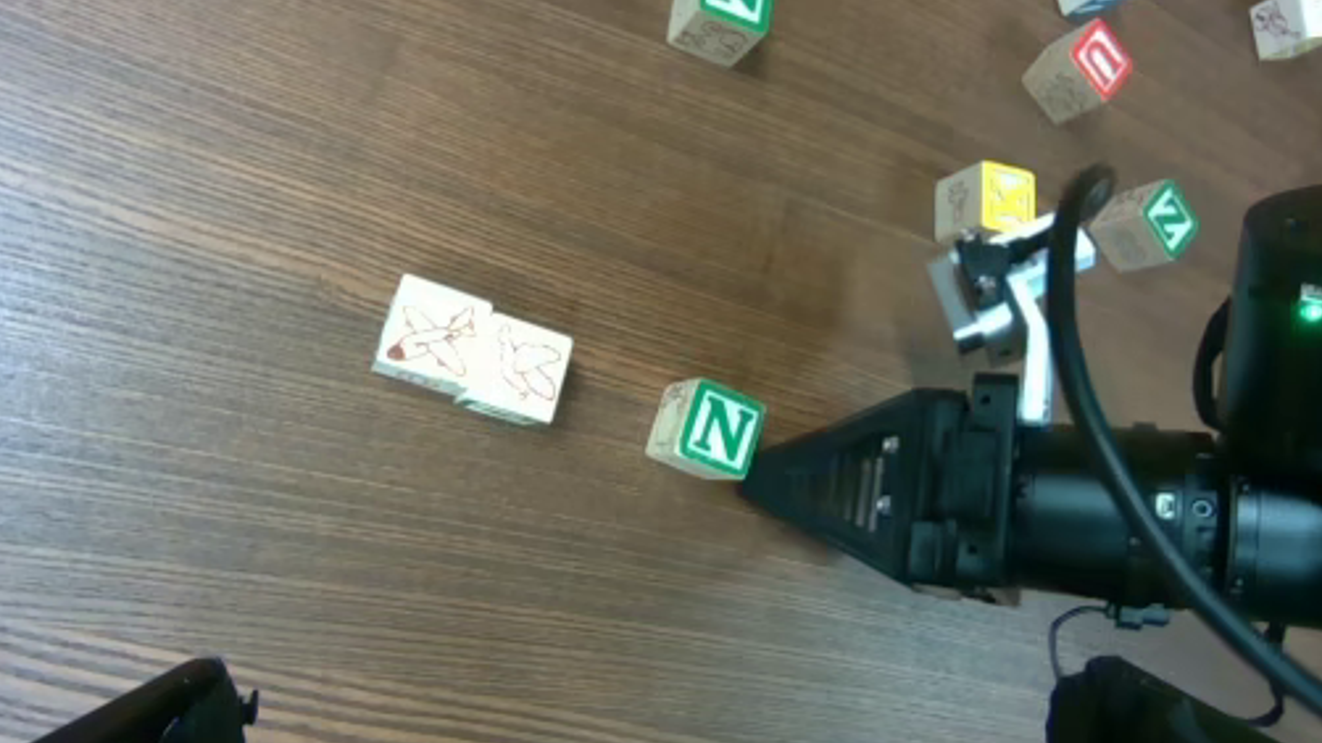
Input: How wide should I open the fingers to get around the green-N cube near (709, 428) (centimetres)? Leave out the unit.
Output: 3.8
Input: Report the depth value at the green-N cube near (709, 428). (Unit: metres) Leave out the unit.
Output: 0.307
